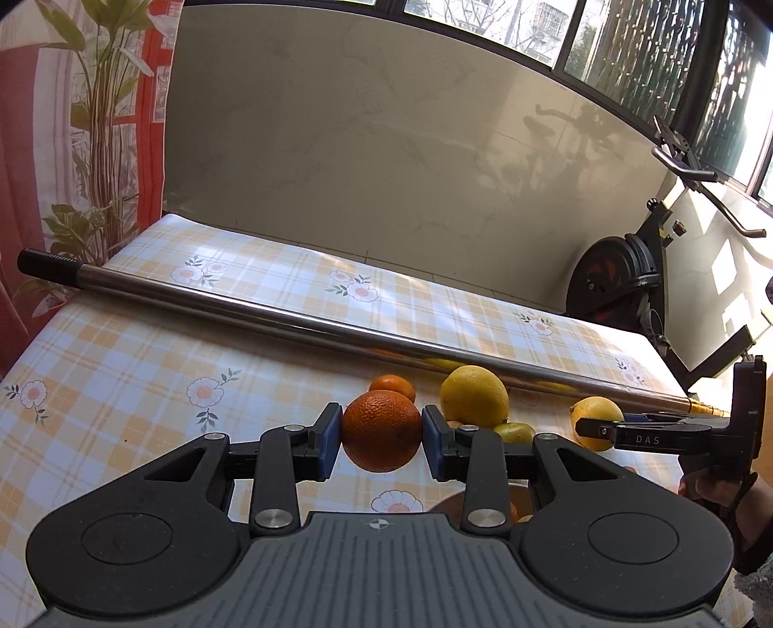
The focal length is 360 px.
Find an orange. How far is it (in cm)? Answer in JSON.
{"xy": [382, 423], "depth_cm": 13.4}
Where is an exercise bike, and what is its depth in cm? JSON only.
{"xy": [618, 289], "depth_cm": 110.0}
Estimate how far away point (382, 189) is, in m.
1.359
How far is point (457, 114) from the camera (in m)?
1.165
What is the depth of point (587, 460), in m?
0.078
